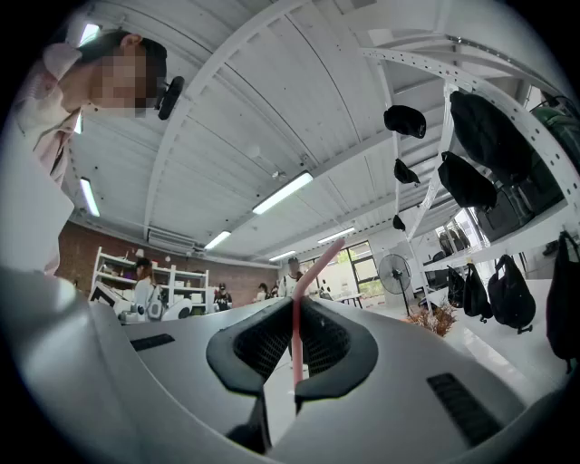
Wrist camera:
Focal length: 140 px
Checking: how far is pixel (263,227) from my camera right now? Round it.
3.7 meters.
Checking: how far is pixel (305,200) from my camera right now? Round it.
2.9 meters.
Checking: how far is pixel (248,232) from my camera right now? Round it.
3.8 meters.
Checking: how far is pixel (219,195) from my camera right now? Round it.
2.3 meters.
Checking: how far is pixel (204,115) from my camera right now? Round it.
1.1 meters.
Checking: how far is pixel (202,172) from my camera right now? Round it.
1.8 meters.
Let me know the depth of pixel (359,143). Round it.
1.8 meters.
How far apart are pixel (248,232) and pixel (202,172) in real space, point to point? Round it.
2.2 meters.
